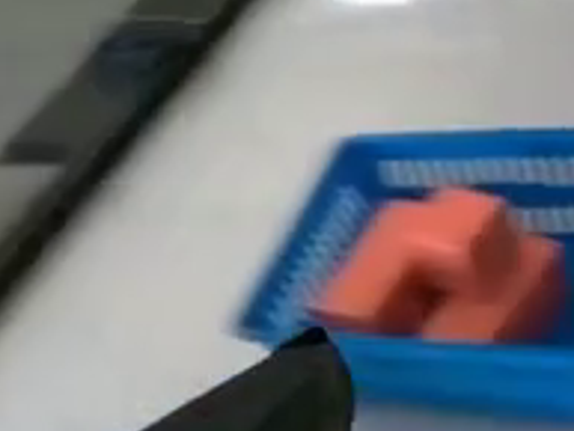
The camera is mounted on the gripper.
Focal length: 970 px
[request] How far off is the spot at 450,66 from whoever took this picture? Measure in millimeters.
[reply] Around 543 millimeters.
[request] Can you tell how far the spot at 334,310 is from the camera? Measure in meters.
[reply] Close to 0.376 meters.
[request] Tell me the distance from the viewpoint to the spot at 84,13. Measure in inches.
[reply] 121.7 inches from the camera.
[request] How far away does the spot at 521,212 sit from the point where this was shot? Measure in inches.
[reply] I'd estimate 16.1 inches.
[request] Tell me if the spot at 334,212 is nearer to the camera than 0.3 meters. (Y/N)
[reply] N
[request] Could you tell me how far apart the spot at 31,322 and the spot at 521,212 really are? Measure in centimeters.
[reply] It comes to 25.8 centimeters.
